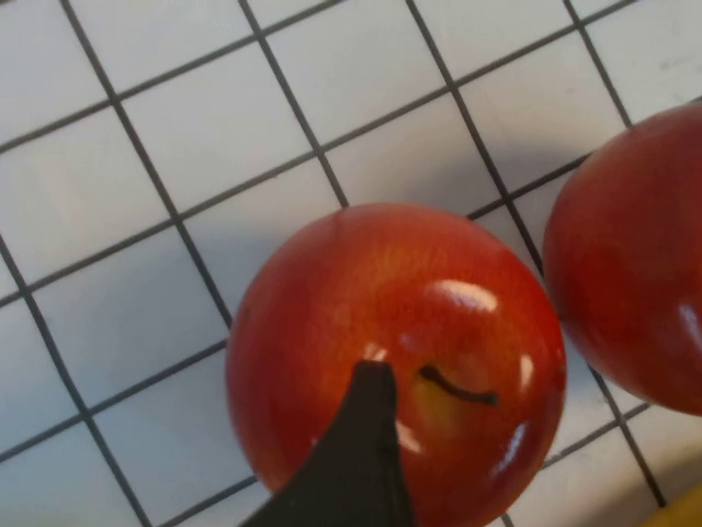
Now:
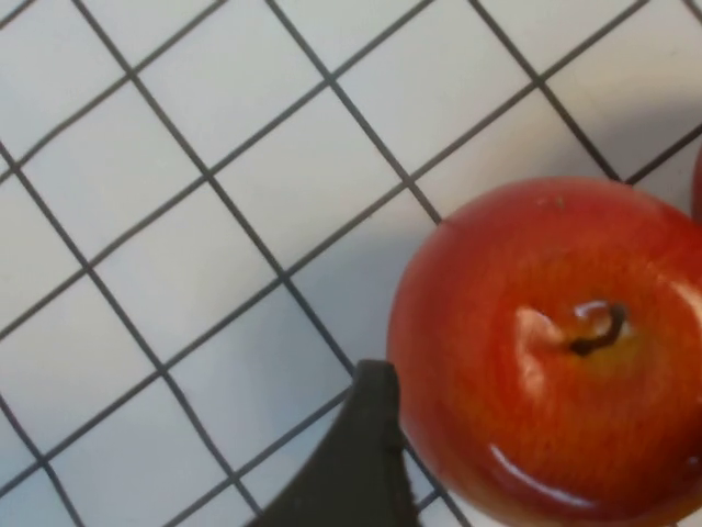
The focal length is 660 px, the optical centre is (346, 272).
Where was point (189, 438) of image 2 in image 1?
[40, 368]
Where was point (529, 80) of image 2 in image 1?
[444, 83]
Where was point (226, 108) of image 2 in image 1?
[147, 37]
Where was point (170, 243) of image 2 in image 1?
[59, 161]
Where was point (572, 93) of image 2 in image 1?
[479, 105]
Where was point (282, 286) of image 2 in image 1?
[172, 228]
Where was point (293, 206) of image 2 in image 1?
[199, 152]
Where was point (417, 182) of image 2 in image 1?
[326, 154]
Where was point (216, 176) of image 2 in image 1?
[123, 103]
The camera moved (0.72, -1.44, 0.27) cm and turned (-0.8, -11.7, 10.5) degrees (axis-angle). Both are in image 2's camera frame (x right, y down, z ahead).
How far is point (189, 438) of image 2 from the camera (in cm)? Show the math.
Same point in image 1: (40, 368)
Lens distortion: small
With the camera's turn undone = (40, 368) rotated by (0.8, 11.7, -10.5) degrees = (211, 391)
Parallax in y = 391 − 438 = -47 px
Pixels from centre = 391 − 272 = 119 px
Depth = (focal length × move down − pixels from centre × move ahead) / parallax = (660 × (-1.44) − 119 × 0.27) / (-47) = (-950.4 − 32.13) / (-47) = -982.53 / (-47) = 20.9 cm
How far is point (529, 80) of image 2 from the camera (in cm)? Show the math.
Same point in image 1: (444, 83)
Lens distortion: small
With the camera's turn undone = (444, 83) rotated by (0.8, 11.7, -10.5) degrees = (548, 35)
Parallax in y = 35 − 80 = -45 px
Pixels from centre = 35 − 272 = -237 px
Depth = (focal length × move down − pixels from centre × move ahead) / parallax = (660 × (-1.44) − (-237) × 0.27) / (-45) = (-950.4 − (-63.99)) / (-45) = -886.41 / (-45) = 19.7 cm
